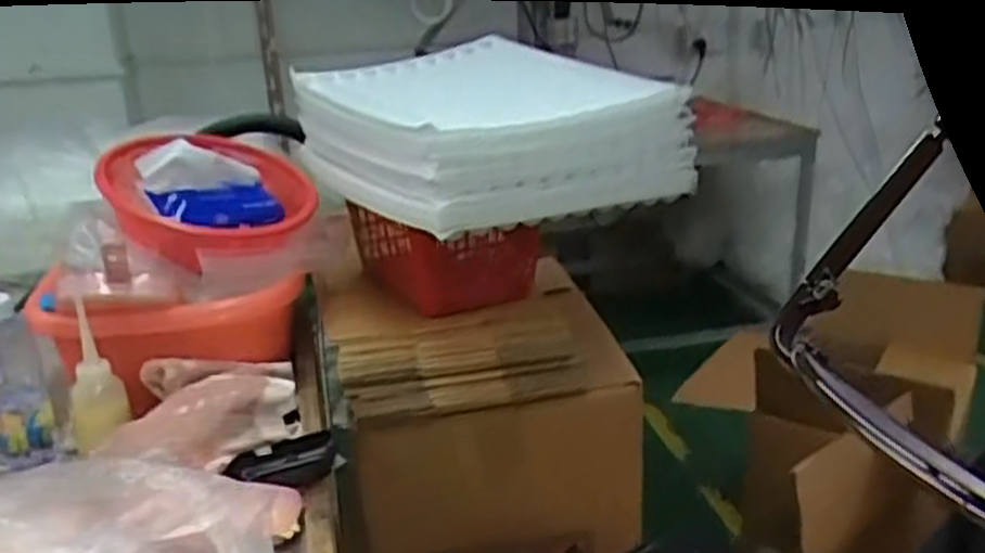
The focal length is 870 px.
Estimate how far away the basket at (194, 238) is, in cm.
93.8
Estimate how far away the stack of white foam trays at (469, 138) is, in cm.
96.0
